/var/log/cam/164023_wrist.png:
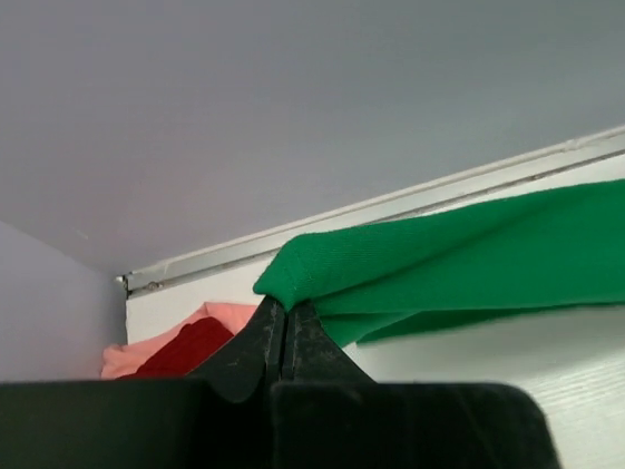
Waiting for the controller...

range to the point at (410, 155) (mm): 495
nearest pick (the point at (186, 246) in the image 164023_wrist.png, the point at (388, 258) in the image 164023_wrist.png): point at (388, 258) in the image 164023_wrist.png
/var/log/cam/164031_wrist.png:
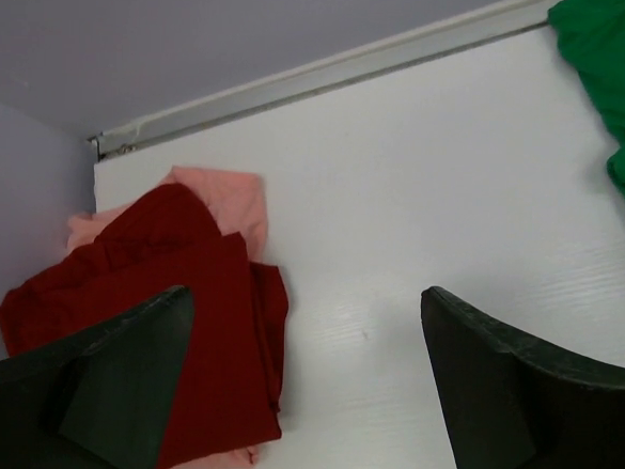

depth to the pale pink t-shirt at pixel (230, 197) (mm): 418
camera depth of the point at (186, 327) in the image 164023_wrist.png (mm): 482
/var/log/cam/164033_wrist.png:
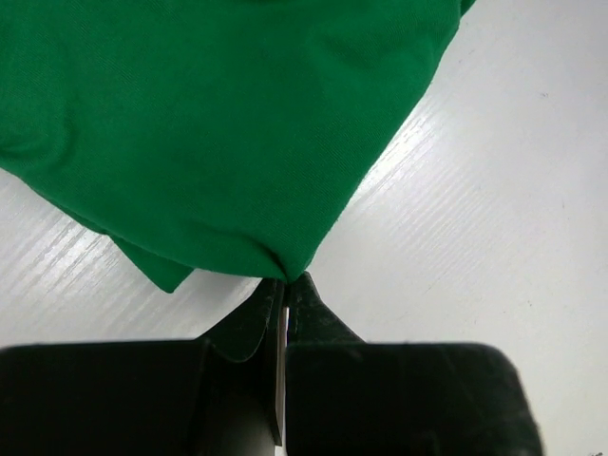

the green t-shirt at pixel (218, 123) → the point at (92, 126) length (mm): 43
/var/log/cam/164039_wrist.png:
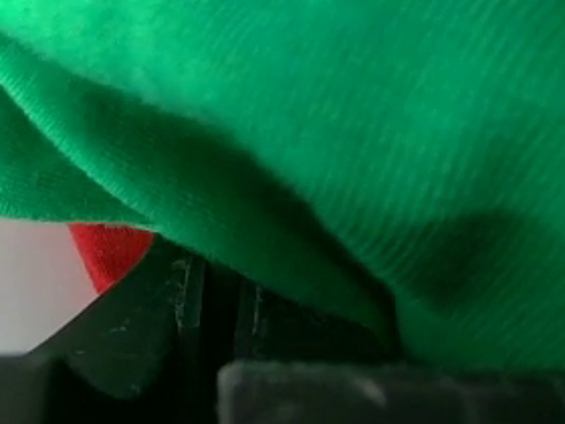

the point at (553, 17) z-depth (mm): 70
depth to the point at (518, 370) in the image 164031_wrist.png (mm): 74
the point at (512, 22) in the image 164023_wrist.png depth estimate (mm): 357
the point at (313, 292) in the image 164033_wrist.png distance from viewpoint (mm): 114
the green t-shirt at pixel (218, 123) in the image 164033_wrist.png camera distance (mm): 134
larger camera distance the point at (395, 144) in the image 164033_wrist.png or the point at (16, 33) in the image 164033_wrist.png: point at (395, 144) in the image 164033_wrist.png
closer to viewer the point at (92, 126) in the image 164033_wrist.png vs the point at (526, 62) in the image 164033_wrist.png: point at (92, 126) in the image 164033_wrist.png
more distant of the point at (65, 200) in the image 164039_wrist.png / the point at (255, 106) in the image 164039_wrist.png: point at (65, 200) in the image 164039_wrist.png
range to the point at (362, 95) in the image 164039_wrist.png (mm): 78
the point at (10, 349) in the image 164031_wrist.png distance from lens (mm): 364
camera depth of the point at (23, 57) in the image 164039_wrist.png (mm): 96
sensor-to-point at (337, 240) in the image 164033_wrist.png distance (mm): 179
